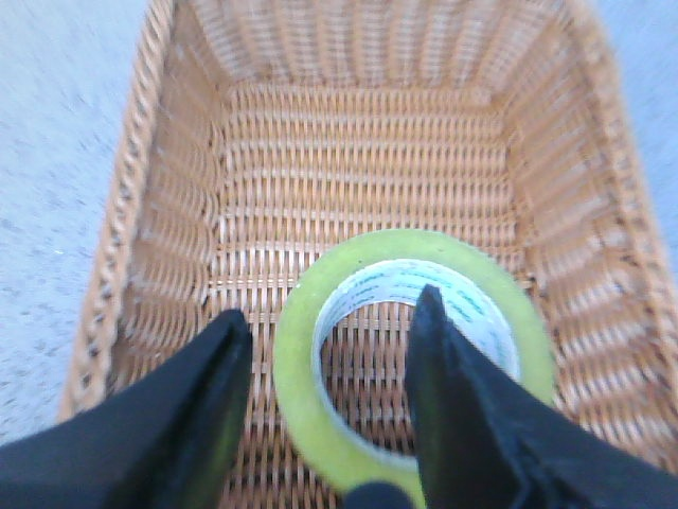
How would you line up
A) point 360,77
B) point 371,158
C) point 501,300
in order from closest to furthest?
point 501,300
point 371,158
point 360,77

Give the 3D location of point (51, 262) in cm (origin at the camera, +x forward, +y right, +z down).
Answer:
(27.6, -15.2, 1.7)

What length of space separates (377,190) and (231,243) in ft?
0.285

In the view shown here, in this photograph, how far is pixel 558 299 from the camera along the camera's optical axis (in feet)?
0.850

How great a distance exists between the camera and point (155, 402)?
0.078 meters

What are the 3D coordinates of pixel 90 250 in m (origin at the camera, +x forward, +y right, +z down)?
(0.280, -0.134, 0.011)

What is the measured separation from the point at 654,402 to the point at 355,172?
18.0 centimetres

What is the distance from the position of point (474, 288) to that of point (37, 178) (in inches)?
9.72

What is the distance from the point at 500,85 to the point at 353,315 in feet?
0.572

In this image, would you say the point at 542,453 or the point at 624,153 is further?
the point at 624,153

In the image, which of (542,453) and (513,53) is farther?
(513,53)

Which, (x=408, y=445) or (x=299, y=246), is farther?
(x=299, y=246)

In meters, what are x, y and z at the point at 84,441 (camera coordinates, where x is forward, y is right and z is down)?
(0.068, -0.033, 0.027)

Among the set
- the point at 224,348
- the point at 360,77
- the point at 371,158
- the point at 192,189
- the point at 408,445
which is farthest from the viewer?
the point at 360,77

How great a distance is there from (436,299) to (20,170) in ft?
0.907

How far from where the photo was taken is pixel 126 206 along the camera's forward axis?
22.2cm

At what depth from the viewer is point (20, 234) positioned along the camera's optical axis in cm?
28.1

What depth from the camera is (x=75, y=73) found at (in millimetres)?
331

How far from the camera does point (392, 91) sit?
0.329 metres

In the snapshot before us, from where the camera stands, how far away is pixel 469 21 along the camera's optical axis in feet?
1.006

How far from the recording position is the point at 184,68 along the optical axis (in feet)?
0.906

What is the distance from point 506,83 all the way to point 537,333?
175mm

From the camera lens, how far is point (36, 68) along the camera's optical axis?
0.331 meters
